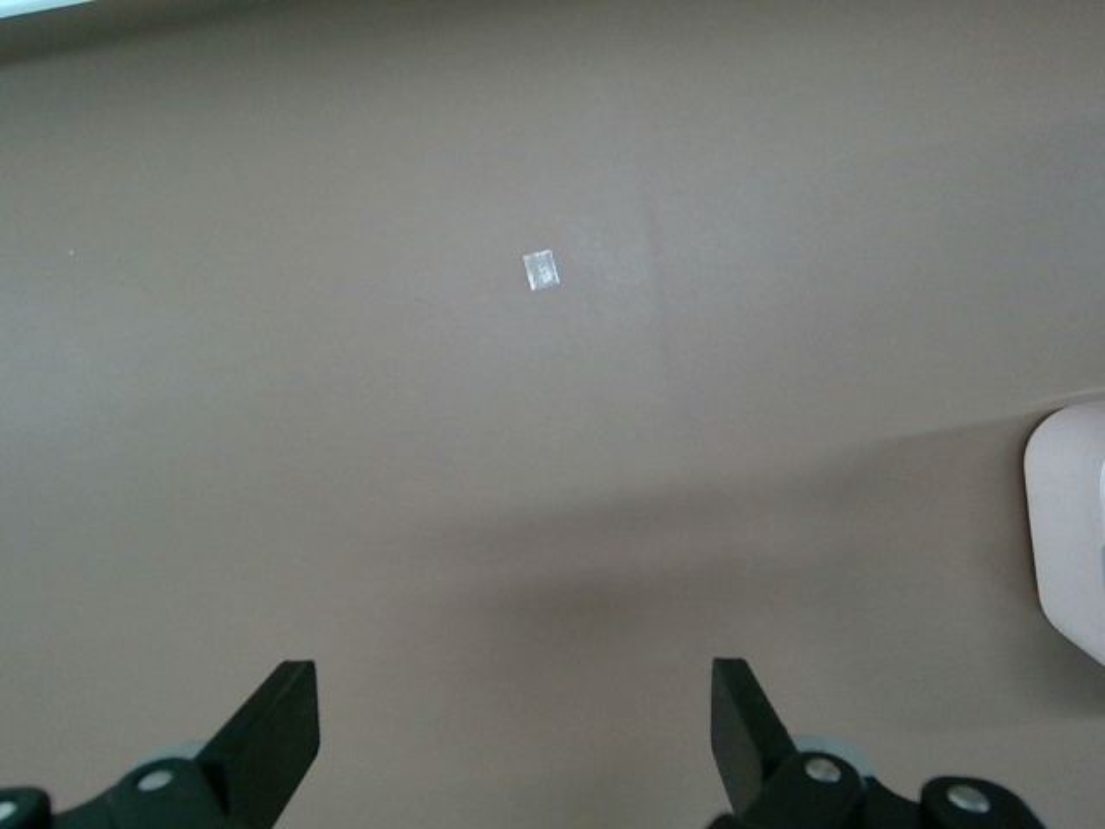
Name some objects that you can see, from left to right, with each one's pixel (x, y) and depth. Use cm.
- small clear plastic square: [541, 268]; 55.3 cm
- white plastic container: [1064, 460]; 47.3 cm

